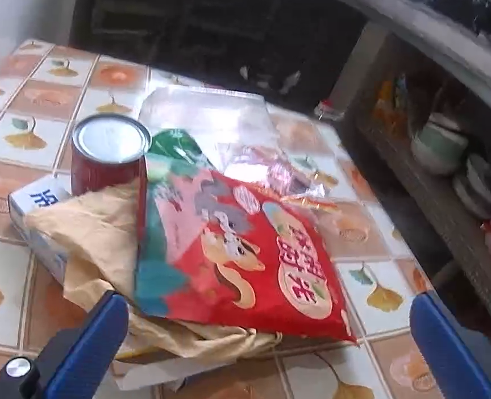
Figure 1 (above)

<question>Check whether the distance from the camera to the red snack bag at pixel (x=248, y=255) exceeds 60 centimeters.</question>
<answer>No.</answer>
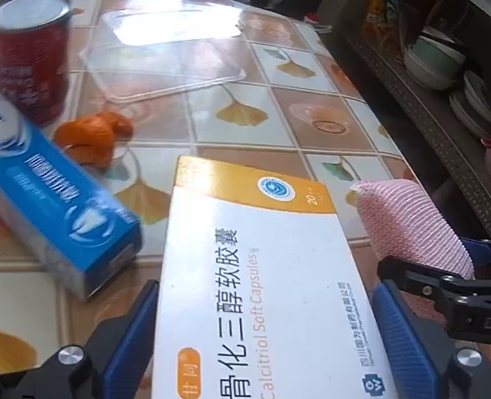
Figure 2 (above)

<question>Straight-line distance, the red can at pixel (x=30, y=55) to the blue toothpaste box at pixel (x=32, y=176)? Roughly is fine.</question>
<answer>8 centimeters.</answer>
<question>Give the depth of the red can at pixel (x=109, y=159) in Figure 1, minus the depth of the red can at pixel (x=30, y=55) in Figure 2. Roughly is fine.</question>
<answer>6 centimeters.</answer>
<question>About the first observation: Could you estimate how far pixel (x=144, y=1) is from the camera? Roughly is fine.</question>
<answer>126 centimeters.</answer>
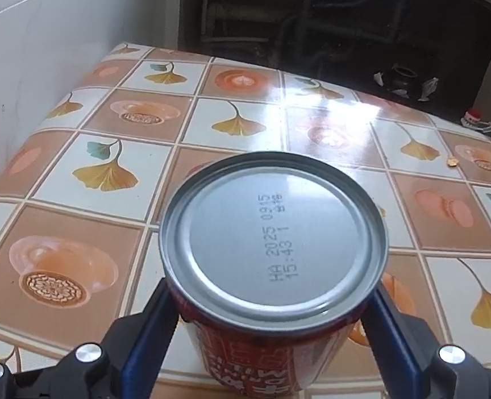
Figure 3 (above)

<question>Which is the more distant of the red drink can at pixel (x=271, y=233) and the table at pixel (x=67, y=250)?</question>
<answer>The table.</answer>
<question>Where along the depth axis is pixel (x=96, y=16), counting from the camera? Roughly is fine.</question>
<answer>45 centimeters.</answer>
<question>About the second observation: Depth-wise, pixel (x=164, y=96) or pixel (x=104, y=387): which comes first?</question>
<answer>Pixel (x=104, y=387).</answer>
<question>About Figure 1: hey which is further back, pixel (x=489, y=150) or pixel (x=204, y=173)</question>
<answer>Pixel (x=489, y=150).</answer>
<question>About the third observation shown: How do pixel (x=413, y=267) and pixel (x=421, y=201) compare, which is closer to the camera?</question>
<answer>Pixel (x=413, y=267).</answer>
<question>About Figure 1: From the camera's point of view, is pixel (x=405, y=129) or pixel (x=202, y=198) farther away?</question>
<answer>Pixel (x=405, y=129).</answer>
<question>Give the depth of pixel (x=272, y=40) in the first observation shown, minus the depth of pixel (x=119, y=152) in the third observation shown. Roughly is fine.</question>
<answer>112 centimeters.</answer>
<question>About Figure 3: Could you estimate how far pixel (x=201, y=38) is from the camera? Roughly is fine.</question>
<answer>131 centimeters.</answer>
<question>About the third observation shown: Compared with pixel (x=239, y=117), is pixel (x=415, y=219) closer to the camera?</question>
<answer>Yes.</answer>
